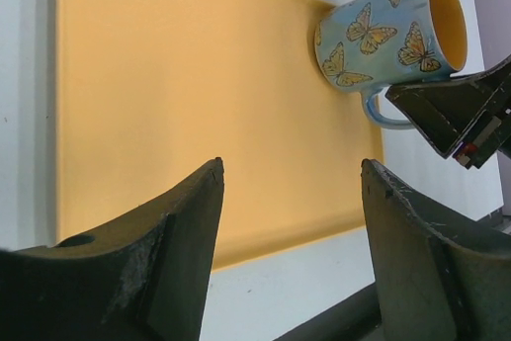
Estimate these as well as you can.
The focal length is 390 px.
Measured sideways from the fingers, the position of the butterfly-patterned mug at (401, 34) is 86 millimeters right.
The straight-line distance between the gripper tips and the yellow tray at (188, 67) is 152 millimeters.
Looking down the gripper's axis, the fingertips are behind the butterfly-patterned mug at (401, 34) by 165 millimeters.
